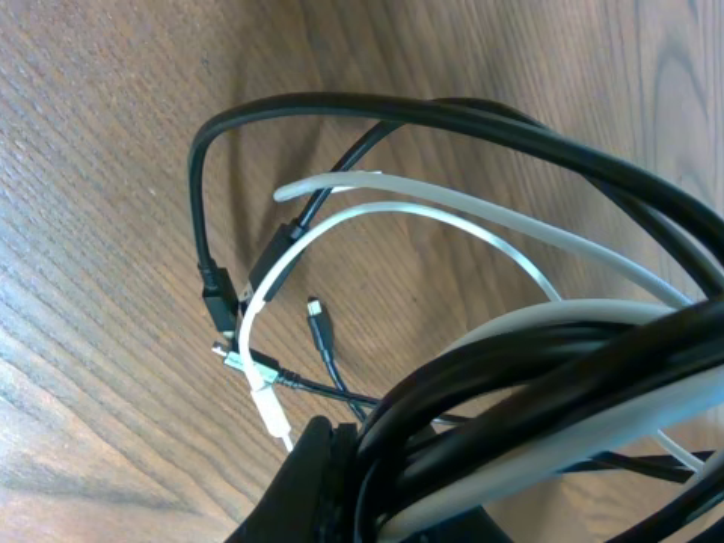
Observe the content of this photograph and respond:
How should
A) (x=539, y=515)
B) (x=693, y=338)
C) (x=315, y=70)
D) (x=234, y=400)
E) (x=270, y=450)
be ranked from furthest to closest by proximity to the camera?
(x=539, y=515) → (x=270, y=450) → (x=234, y=400) → (x=315, y=70) → (x=693, y=338)

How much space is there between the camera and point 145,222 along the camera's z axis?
200 millimetres

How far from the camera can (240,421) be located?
254 millimetres

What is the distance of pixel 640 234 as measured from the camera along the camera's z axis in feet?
1.321

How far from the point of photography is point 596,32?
0.988 feet

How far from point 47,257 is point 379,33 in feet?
0.557

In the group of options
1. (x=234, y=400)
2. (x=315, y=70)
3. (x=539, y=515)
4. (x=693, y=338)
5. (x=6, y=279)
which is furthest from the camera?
(x=539, y=515)

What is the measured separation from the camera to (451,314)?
31.2cm

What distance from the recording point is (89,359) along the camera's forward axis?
206 mm

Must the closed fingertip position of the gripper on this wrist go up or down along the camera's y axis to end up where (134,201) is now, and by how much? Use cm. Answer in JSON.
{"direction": "up", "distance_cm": 6.2}

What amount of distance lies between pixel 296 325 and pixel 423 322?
8.6 centimetres

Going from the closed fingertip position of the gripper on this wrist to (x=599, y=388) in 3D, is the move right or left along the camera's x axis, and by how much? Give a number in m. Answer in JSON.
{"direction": "right", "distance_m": 0.030}

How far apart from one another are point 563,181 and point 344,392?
0.202m

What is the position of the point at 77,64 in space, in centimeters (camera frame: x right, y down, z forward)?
(-10.0, -7.3, 17.2)

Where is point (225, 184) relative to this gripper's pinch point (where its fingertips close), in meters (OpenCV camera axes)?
(-0.060, -0.071, 0.117)

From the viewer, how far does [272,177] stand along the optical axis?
222 mm

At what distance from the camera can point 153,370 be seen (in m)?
0.221

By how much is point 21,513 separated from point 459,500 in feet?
0.743

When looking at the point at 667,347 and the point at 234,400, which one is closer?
the point at 667,347

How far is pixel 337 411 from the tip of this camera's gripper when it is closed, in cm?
19.7

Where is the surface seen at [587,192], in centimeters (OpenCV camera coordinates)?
(16.2, -5.7, 34.7)

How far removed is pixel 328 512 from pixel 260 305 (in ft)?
0.546

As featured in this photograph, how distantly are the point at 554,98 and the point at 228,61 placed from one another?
0.202 m

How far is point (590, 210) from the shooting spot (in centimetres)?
35.6

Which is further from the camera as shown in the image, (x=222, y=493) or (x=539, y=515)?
(x=539, y=515)

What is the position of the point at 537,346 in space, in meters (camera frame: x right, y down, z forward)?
(0.028, 0.012, 0.077)

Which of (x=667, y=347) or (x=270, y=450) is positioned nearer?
(x=667, y=347)
